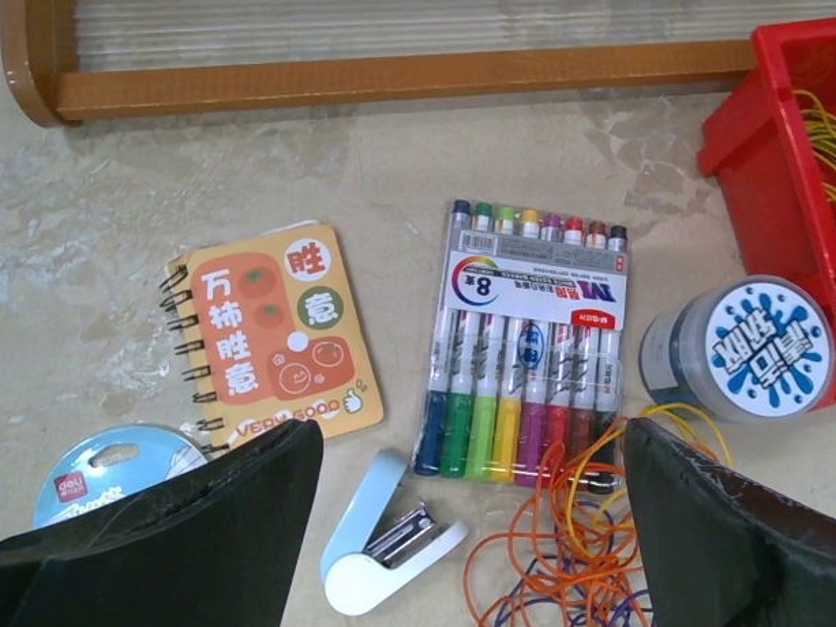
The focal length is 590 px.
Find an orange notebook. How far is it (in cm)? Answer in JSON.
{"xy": [257, 292], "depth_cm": 28.2}
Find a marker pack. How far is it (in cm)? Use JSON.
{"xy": [523, 395], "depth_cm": 29.2}
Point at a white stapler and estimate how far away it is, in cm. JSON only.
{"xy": [370, 569], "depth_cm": 25.7}
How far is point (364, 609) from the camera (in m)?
0.253
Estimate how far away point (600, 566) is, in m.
0.288
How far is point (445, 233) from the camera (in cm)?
31.0
